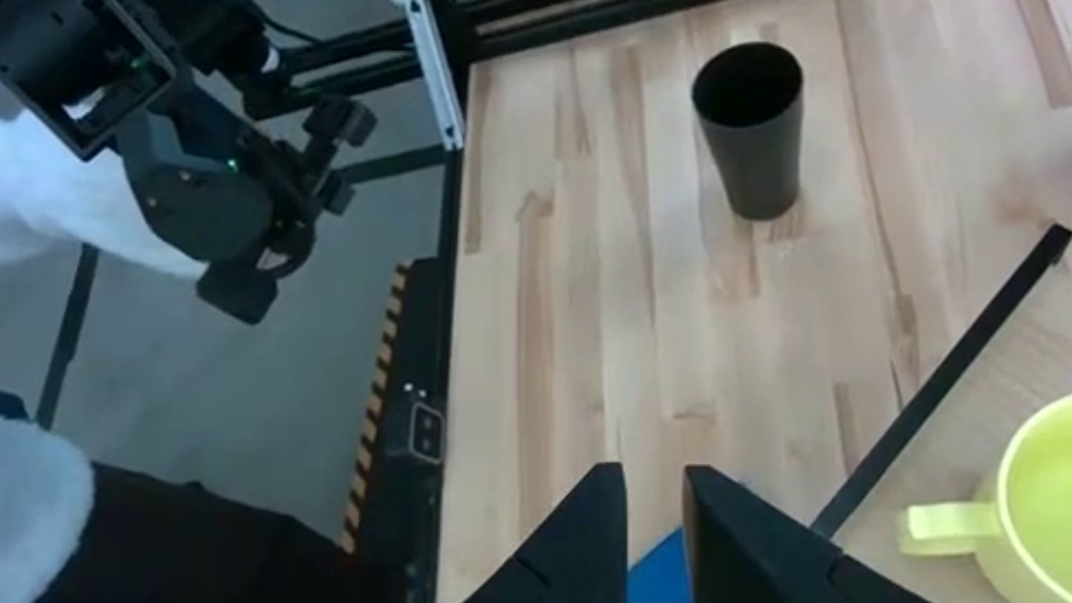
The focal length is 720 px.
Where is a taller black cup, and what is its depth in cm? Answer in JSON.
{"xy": [749, 78], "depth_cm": 52.8}
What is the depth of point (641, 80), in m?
0.699
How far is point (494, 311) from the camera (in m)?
0.649
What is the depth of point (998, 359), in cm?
36.7
